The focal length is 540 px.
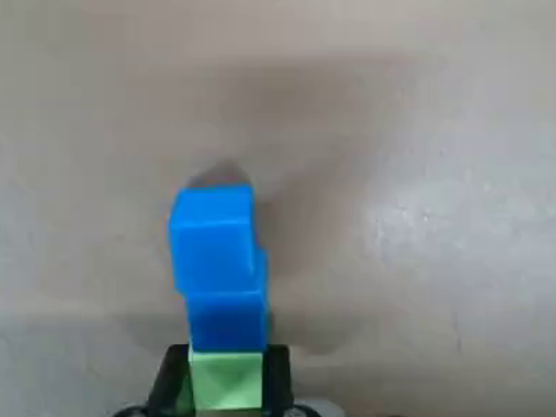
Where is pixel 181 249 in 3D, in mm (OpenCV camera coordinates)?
(-21, 9, 117)

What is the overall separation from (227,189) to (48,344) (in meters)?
0.080

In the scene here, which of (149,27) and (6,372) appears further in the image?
(6,372)

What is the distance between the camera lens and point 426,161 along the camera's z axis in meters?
0.140

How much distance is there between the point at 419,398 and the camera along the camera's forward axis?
0.560 ft

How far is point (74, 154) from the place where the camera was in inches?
5.43

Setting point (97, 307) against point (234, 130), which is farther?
point (97, 307)

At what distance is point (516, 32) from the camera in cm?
12.7

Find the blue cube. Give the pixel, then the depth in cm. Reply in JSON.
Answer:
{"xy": [219, 258], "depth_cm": 11.9}

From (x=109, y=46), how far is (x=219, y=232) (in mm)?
53

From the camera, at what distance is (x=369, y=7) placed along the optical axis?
12.4 centimetres

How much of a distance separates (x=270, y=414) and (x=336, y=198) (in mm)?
57

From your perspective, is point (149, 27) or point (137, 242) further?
point (137, 242)

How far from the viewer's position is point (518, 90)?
132mm

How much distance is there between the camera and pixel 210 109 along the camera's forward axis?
134mm

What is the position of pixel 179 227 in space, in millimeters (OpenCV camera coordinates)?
(-21, 4, 115)

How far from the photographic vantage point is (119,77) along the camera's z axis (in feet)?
0.427

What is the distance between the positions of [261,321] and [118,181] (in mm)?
52

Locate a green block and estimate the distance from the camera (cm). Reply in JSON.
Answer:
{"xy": [226, 381], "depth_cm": 13.8}
